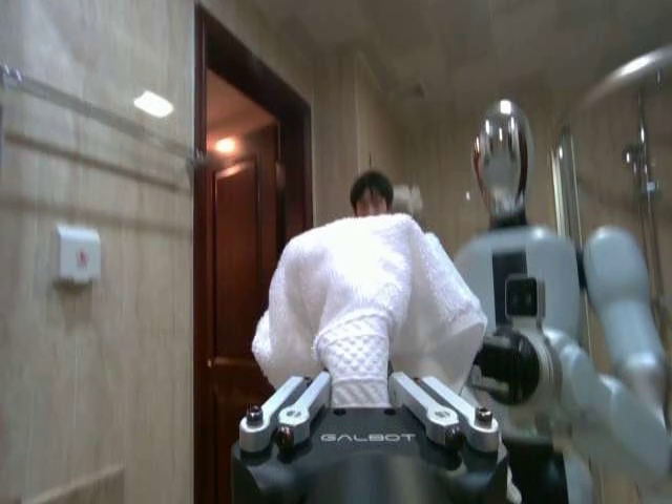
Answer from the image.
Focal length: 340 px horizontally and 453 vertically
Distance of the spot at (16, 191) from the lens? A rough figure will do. Roughly 79 centimeters from the viewpoint.
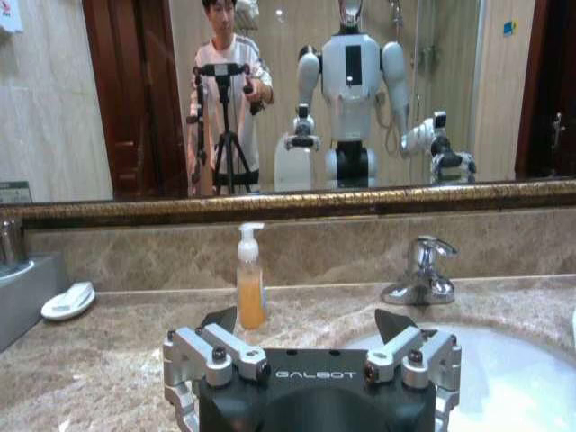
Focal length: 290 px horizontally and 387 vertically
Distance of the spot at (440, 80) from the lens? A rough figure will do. Roughly 240 centimeters from the viewpoint.
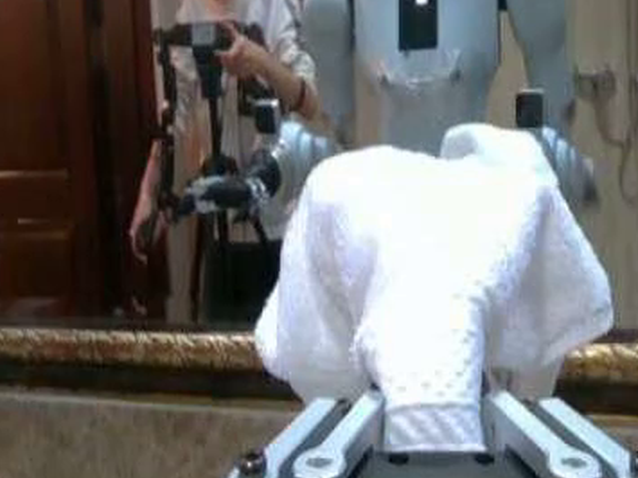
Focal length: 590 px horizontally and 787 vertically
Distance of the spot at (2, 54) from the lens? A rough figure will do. Roughly 215 centimeters from the viewpoint.
